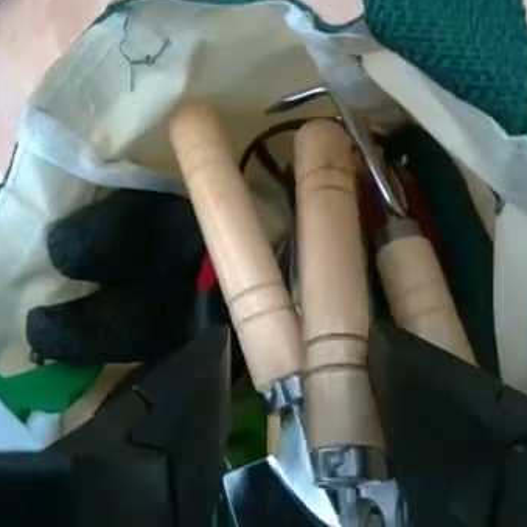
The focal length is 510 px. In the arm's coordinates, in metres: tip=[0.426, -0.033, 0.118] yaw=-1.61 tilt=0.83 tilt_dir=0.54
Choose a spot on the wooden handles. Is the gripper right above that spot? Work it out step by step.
Wooden handles: pixel (275, 279)
Where the gripper would land: (306, 343)
Gap right in the image ≈ -0.009 m
Gap up in the image ≈ 0.018 m
Image right, in the arm's axes = (cos(yaw), sin(yaw)) = (cos(-1.61), sin(-1.61)) = (-0.039, -0.999)
Image up, in the arm's axes = (-sin(yaw), cos(yaw)) = (0.999, -0.039)
Move = gap right · image right + gap up · image up = -0.009 · (-0.039, -0.999) + 0.018 · (0.999, -0.039) = (0.018, 0.008) m
Goal = tip + move = (0.426, -0.033) + (0.018, 0.008) = (0.444, -0.025) m
Distance to move = √(0.018² + 0.008²) = 0.01970 m
Lined up (within 0.02 m)? 0.01970 < 0.02, so yes
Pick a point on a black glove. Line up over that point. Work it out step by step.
Black glove: pixel (120, 279)
Where the gripper would land: (306, 343)
Gap right in the image ≈ -0.065 m
Gap up in the image ≈ 0.025 m
Image right, in the arm's axes = (cos(yaw), sin(yaw)) = (cos(-1.61), sin(-1.61)) = (-0.039, -0.999)
Image up, in the arm's axes = (-sin(yaw), cos(yaw)) = (0.999, -0.039)
Move = gap right · image right + gap up · image up = -0.065 · (-0.039, -0.999) + 0.025 · (0.999, -0.039) = (0.028, 0.064) m
Goal = tip + move = (0.426, -0.033) + (0.028, 0.064) = (0.454, 0.031) m
Distance to move = √(0.028² + 0.064²) = 0.070 m
Lined up before moving (within 0.02 m)? 0.070 ≥ 0.02, so no
